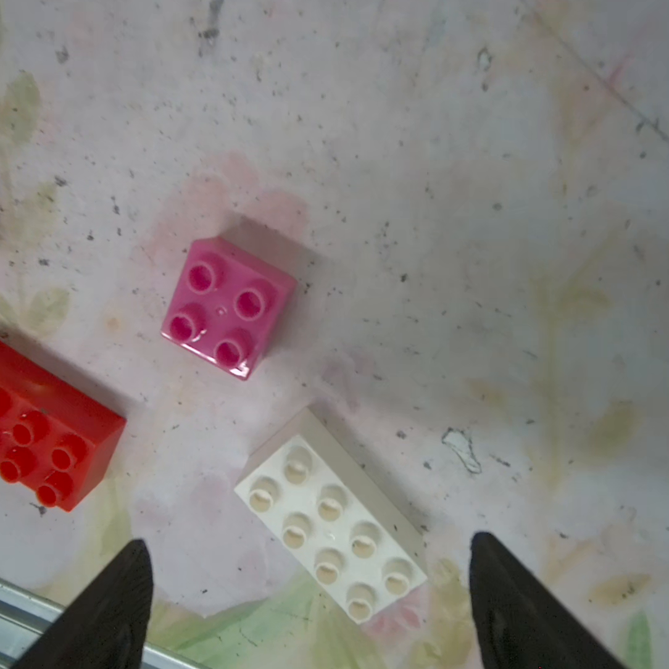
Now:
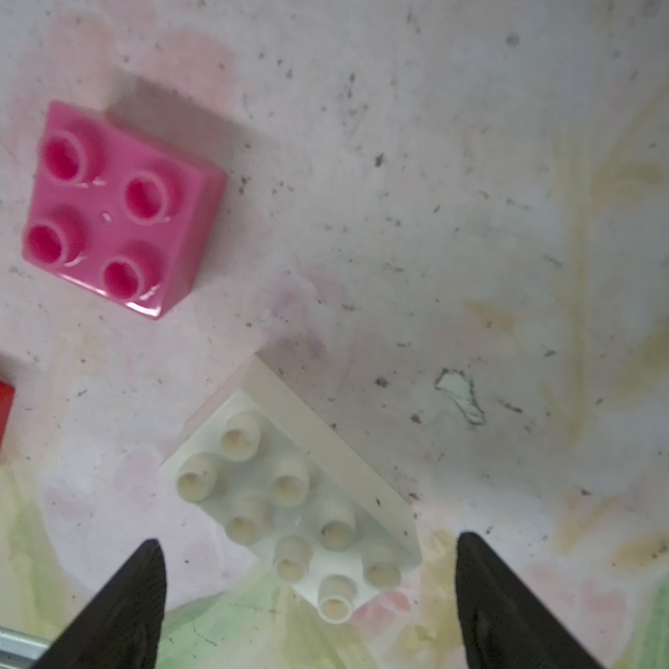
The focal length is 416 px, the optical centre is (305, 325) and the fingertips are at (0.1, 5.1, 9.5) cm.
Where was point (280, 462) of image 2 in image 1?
[323, 489]
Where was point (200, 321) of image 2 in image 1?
[269, 380]
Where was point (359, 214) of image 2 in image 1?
[388, 313]
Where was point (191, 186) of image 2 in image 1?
[279, 297]
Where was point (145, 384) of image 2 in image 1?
[223, 424]
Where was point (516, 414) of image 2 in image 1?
[505, 467]
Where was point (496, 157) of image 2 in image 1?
[487, 280]
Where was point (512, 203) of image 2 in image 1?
[499, 312]
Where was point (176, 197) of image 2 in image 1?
[269, 303]
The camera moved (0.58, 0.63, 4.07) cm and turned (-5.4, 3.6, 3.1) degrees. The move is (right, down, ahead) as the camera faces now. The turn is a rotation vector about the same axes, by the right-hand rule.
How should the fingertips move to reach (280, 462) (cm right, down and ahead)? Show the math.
Match in image 1: (323, 489)
Lens distortion: small
With the camera's turn undone = (323, 489) rotated by (5.4, -3.6, -3.1) degrees = (304, 445)
Shift in x = 304 - 280 = 24 px
Pixels from centre = 304 - 305 = -1 px
Depth = (focal length × move right - pixels from centre × move ahead) / shift = (416 × 0.58 - (-1) × 4.07) / 24 = (241.28 - (-4.07)) / 24 = 245.35 / 24 = 10.2 cm
Right of the camera ≈ -0.6 cm
Down from the camera ≈ 3.1 cm
Offset = (right, down, depth) - fingertips = (-0.6, 3.1, 10.2) - (0.1, 5.1, 9.5) = (-0.7, -2.0, 0.7) cm
Would closing now pinch that exact spot? maybe
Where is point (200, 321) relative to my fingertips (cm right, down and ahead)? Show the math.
Match in image 1: (269, 380)
Lens distortion: small
With the camera's turn undone = (269, 380) rotated by (5.4, -3.6, -3.1) degrees = (245, 343)
Shift in x = 245 - 200 = 45 px
Pixels from centre = 245 - 305 = -60 px
Depth = (focal length × move right - pixels from centre × move ahead) / shift = (416 × 0.58 - (-60) × 4.07) / 45 = (241.28 - (-244.2)) / 45 = 485.48 / 45 = 10.8 cm
Right of the camera = (x - centre x) × depth / focal length = (200 - 305) × 10.8 / 416 = -2.7 cm
Down from the camera = (y - centre y) × depth / focal length = (321 - 325) × 10.8 / 416 = -0.1 cm
Offset = (right, down, depth) - fingertips = (-2.7, -0.1, 10.8) - (0.1, 5.1, 9.5) = (-2.8, -5.2, 1.3) cm
Would closing now pinch that exact spot? no
